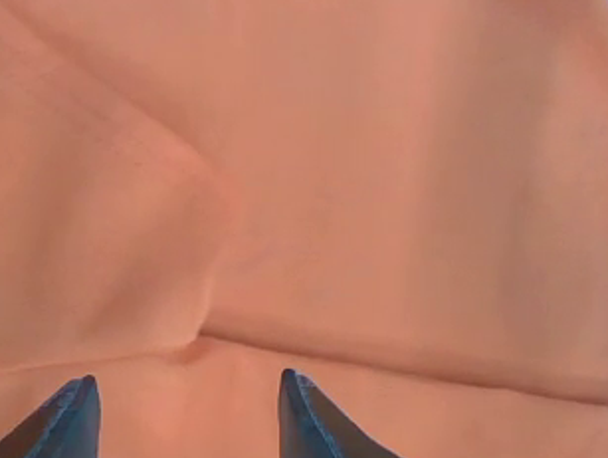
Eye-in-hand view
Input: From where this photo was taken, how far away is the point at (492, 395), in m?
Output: About 0.403 m from the camera.
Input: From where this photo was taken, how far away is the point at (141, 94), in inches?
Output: Roughly 10.4 in from the viewpoint.
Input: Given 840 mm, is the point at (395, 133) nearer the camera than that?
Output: Yes
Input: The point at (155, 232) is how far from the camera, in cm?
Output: Roughly 26.7 cm from the viewpoint.
